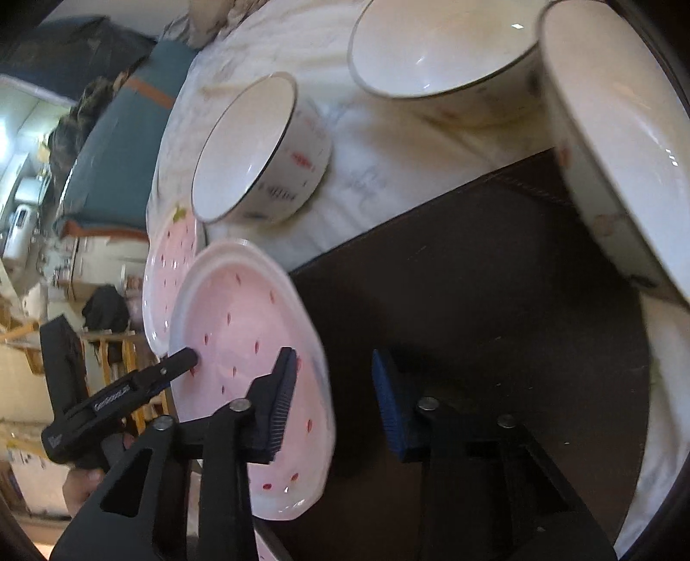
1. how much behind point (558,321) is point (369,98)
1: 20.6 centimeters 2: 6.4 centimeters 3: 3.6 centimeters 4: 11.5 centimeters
2
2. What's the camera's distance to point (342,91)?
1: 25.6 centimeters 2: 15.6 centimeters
2
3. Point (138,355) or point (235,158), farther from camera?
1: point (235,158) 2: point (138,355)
2
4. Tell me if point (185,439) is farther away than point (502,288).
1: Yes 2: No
2
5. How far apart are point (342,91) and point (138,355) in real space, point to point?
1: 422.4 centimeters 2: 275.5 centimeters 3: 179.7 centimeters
3
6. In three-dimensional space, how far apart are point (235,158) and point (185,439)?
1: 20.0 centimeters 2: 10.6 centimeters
1
